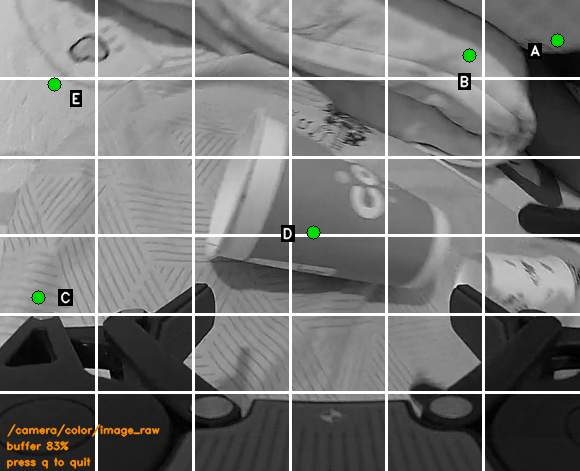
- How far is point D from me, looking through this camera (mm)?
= 207
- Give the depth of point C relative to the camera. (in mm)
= 184
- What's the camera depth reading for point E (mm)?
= 266
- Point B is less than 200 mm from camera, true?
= no
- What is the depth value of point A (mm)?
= 290
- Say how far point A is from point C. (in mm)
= 452
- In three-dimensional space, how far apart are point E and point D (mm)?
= 237
